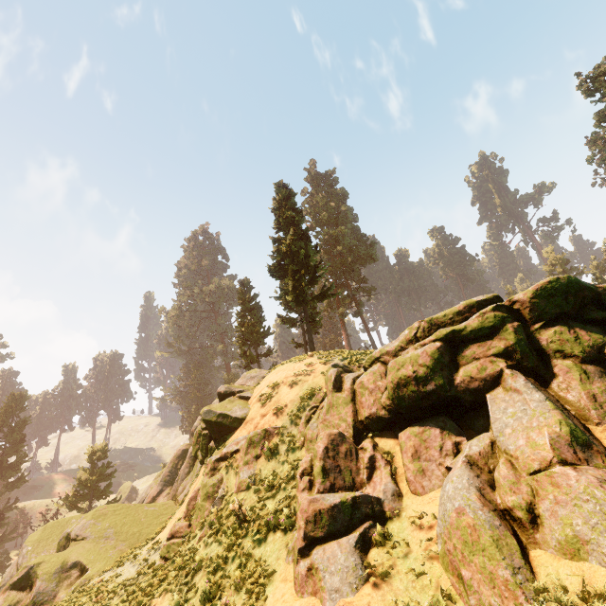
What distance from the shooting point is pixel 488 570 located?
16.6 feet

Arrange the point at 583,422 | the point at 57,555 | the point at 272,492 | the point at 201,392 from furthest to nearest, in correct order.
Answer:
the point at 201,392 → the point at 57,555 → the point at 272,492 → the point at 583,422

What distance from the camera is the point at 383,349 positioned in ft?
39.4

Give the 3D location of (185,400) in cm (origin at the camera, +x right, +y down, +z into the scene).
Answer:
(-2760, 2272, 7094)

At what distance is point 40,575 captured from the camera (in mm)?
15797

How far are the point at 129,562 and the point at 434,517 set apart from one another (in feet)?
50.4

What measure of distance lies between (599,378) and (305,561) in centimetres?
837

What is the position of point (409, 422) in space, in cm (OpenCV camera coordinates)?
(363, 408, 1033)

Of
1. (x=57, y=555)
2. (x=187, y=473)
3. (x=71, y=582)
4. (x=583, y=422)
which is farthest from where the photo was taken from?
(x=187, y=473)

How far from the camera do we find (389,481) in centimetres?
870

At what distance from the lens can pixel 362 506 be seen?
25.8 ft

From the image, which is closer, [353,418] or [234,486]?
[353,418]

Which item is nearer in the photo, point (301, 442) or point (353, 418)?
point (353, 418)

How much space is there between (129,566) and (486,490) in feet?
53.3

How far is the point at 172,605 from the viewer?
8.95m

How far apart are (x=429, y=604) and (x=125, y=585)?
12.8 meters

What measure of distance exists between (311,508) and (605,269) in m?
81.8

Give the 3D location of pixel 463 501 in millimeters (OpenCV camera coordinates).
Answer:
(3155, 3900, 5957)

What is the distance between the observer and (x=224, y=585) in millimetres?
8898

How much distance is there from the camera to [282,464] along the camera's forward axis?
11969 mm

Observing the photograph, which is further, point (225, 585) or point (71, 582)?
point (71, 582)

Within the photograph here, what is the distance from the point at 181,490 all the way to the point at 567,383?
2840 centimetres

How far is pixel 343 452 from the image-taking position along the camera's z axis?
9.76 metres
